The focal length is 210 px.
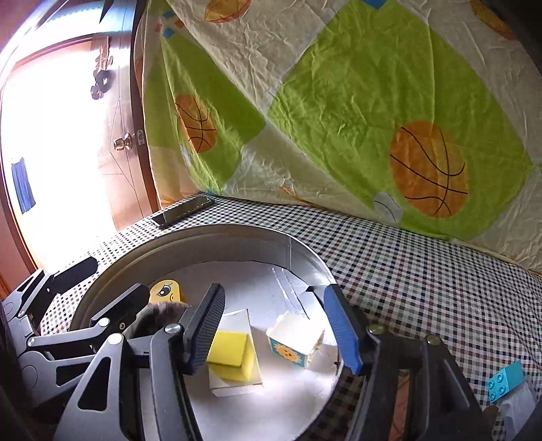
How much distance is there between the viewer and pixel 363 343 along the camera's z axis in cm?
6.7

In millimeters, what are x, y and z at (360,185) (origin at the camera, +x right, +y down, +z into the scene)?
(158, -87, 347)

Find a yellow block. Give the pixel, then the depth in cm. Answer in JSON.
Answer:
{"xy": [231, 354], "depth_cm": 12.0}

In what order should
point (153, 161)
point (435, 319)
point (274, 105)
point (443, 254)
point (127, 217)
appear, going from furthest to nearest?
point (127, 217) > point (153, 161) > point (274, 105) > point (443, 254) > point (435, 319)

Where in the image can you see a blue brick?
[504,381]

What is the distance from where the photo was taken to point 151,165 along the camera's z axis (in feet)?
1.82

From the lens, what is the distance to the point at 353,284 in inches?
9.78

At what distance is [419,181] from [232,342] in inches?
13.52

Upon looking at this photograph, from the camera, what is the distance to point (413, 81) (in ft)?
0.64

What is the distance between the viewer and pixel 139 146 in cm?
56.0

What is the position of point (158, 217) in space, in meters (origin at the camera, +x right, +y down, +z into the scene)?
(-0.277, -0.040, 0.446)

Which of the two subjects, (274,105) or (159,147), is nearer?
(274,105)

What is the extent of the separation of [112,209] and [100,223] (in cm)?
43.2

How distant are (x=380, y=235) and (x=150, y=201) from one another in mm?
737

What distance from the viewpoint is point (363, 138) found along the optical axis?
29.0cm

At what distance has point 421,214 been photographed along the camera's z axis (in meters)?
0.30

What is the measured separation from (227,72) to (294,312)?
0.47 metres

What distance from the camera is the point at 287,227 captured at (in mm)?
381

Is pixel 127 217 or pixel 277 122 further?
pixel 127 217
